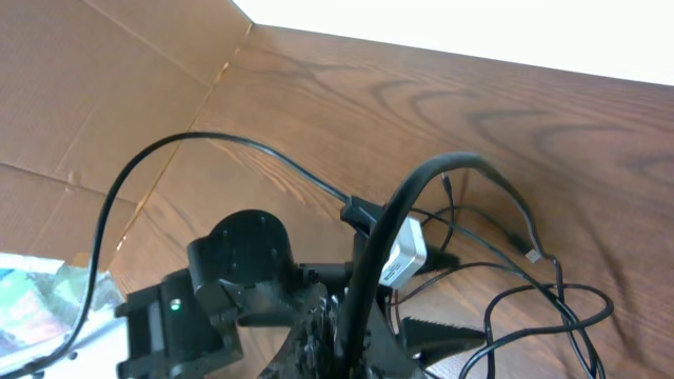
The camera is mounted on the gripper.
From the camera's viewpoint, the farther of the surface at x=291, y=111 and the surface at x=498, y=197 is the surface at x=291, y=111.
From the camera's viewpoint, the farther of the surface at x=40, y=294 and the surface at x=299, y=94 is the surface at x=40, y=294.
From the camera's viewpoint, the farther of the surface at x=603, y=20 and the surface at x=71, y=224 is the surface at x=71, y=224.
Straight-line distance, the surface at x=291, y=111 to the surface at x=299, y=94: 4cm.
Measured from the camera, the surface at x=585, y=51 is 42cm away.
